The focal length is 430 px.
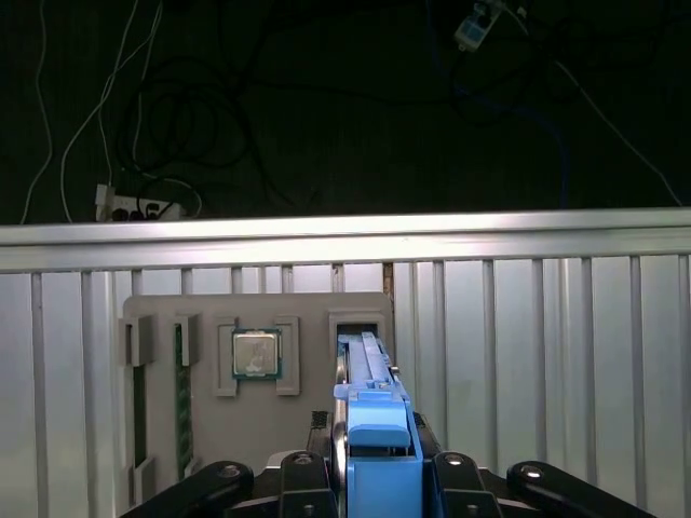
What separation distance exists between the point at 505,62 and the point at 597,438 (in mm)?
1121

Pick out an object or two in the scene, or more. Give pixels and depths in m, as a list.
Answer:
- memory stick [181, 394]: 0.312 m
- processor chip [256, 352]: 0.317 m
- disk [369, 414]: 0.129 m
- grey holder [157, 308]: 0.329 m

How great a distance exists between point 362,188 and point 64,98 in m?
0.874

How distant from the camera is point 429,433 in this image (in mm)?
135

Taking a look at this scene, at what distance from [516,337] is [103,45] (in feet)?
4.439

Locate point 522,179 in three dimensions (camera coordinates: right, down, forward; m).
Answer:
(0.493, -0.237, 1.187)

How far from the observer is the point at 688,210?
0.339m

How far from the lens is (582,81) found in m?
1.184

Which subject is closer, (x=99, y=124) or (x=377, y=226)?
(x=377, y=226)

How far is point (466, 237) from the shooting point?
0.340 meters

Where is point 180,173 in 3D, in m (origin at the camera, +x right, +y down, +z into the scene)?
(-0.456, -0.253, 1.178)

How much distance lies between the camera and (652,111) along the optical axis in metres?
1.190

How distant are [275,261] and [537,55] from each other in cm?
118.0

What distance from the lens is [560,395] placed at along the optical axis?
341 millimetres

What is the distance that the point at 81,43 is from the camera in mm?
1186

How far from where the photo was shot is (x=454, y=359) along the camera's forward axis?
13.39 inches

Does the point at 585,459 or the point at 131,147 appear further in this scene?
the point at 131,147

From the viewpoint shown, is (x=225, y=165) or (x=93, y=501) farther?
(x=225, y=165)
